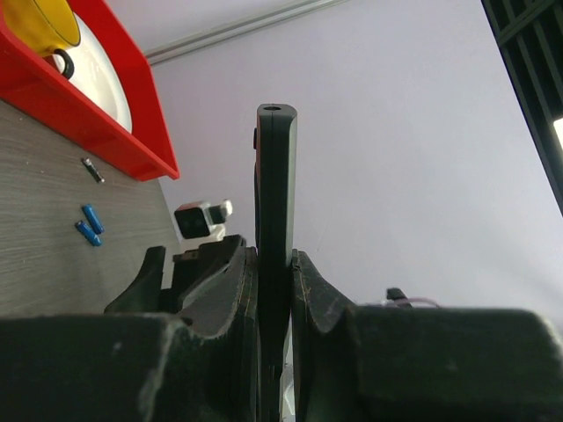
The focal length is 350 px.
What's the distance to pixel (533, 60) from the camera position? 2.047 m.
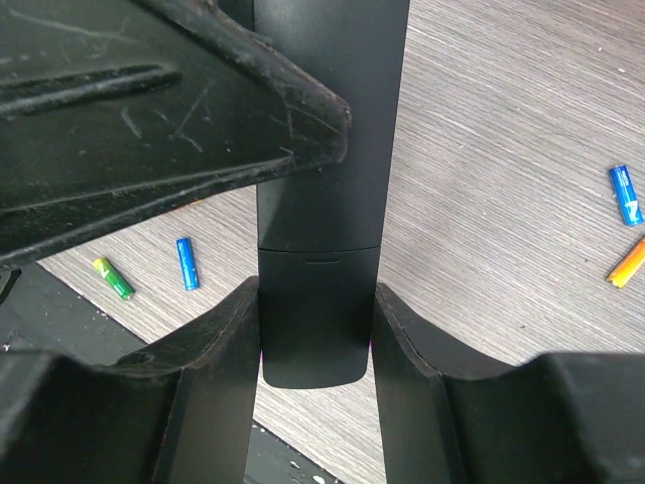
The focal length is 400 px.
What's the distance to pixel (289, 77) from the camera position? 0.072 m.
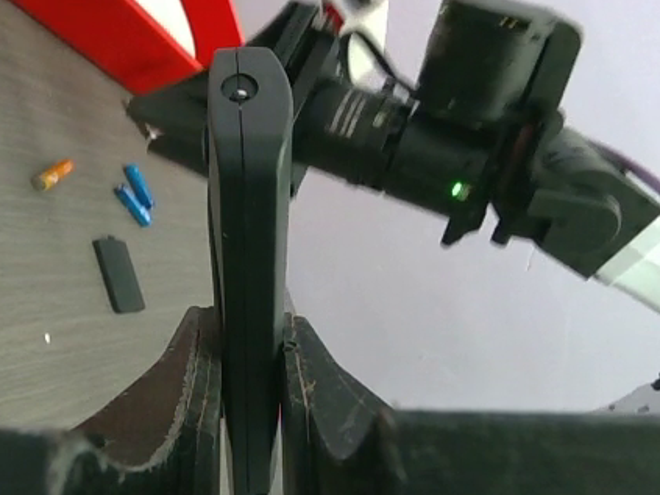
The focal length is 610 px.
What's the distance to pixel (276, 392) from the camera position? 0.122 m.
